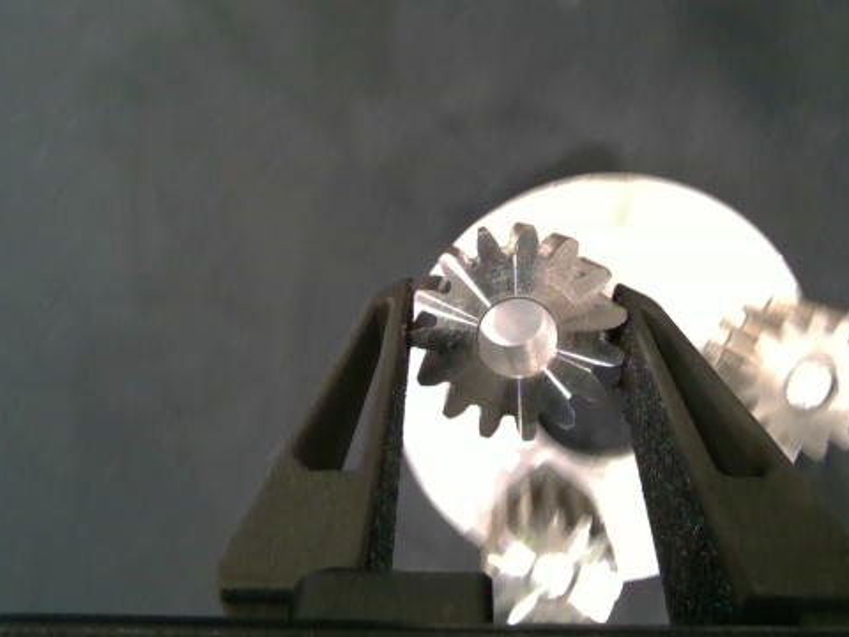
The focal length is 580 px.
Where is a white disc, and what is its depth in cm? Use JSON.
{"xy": [678, 246], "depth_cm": 18.2}
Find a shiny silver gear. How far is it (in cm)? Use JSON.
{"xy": [517, 315], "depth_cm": 10.8}
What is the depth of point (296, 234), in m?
0.19
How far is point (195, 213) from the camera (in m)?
0.20
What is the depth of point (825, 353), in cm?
15.5
